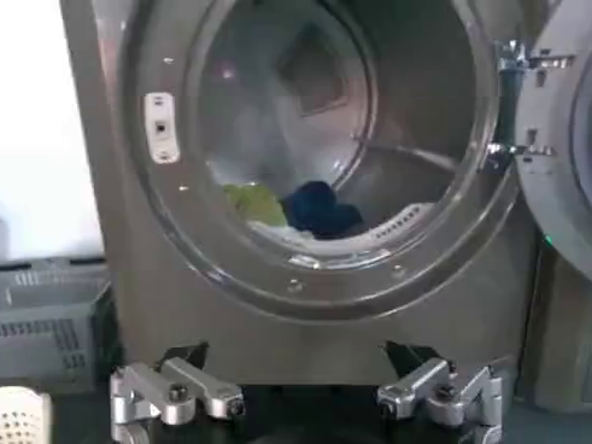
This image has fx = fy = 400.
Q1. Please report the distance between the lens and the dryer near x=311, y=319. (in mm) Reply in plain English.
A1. Measured from the camera, the dryer near x=311, y=319 is 77 mm away.

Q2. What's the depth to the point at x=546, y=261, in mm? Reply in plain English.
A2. The z-distance from the camera to the point at x=546, y=261 is 99 mm.

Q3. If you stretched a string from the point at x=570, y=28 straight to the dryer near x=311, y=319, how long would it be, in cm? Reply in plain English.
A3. Measured in 3D, the distance from the point at x=570, y=28 to the dryer near x=311, y=319 is 7.0 cm.

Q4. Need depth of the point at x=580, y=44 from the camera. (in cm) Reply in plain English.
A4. Seen from the camera, the point at x=580, y=44 lies at a depth of 7.3 cm.

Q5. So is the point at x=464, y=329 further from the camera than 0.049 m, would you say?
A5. yes

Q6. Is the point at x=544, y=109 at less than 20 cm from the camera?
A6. yes

